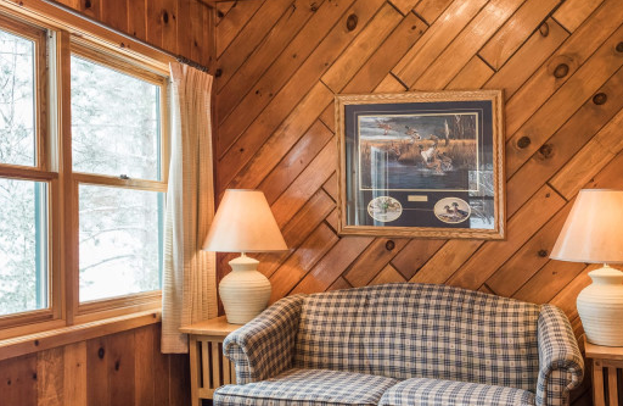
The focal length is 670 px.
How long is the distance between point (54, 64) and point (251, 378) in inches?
58.9

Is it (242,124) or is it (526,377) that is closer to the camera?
(526,377)

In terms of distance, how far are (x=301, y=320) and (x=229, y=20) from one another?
1.72 m

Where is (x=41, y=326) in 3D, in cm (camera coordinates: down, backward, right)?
(47, -250, -103)

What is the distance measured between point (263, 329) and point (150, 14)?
156 cm

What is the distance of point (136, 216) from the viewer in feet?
10.4

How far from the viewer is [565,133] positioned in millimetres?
3205

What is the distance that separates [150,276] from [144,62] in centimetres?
102

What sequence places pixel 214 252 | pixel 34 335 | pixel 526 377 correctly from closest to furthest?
pixel 34 335 < pixel 526 377 < pixel 214 252

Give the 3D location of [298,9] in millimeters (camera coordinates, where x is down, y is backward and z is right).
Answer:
(-1033, -3653, -70)

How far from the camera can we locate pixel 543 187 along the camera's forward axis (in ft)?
10.6

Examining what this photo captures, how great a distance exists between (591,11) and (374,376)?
1968 mm

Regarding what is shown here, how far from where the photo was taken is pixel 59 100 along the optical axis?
8.58 ft

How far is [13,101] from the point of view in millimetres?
2478

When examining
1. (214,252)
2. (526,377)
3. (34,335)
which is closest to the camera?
(34,335)

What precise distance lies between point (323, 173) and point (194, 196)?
2.29 ft

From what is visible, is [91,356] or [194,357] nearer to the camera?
[91,356]

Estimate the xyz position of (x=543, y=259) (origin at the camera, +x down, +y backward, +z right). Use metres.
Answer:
(0.27, -3.20, 1.11)

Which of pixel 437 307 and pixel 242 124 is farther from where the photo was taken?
pixel 242 124

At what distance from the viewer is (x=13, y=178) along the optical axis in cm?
243

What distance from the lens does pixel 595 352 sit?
8.74 ft

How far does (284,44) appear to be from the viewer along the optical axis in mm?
3667

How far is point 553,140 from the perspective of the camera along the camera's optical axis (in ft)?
10.6
